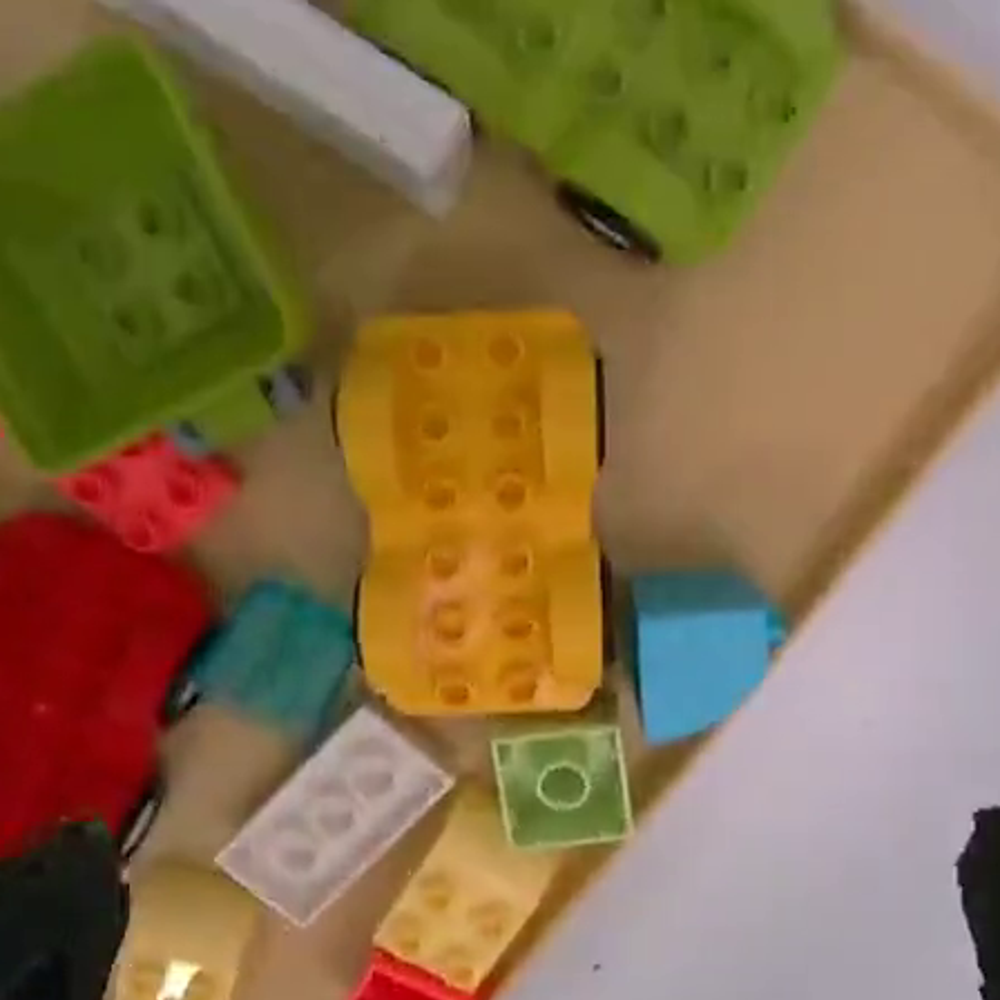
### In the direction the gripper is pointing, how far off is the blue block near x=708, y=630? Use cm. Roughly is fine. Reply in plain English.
Only counting the approach direction, the blue block near x=708, y=630 is forward of the fingertip plane by 10 cm.

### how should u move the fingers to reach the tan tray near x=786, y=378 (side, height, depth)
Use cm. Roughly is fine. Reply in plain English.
The move that takes the tool tip to the tan tray, in its own frame, is 6 cm to the right, 1 cm up and 14 cm forward.

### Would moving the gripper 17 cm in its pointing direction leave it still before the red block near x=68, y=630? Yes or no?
no

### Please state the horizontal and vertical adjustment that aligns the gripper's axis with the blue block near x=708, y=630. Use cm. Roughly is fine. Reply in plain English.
The sideways and vertical offset from the gripper's axis to the blue block near x=708, y=630 is 4 cm to the right and 3 cm down.

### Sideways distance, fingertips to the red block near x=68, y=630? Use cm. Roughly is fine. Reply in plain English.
The arm's lateral step to align the jaws with the red block near x=68, y=630 is 12 cm to the left.

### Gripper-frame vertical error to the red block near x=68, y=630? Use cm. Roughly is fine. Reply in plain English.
In the gripper frame, the vertical correction needed to align with the red block near x=68, y=630 is 4 cm down.

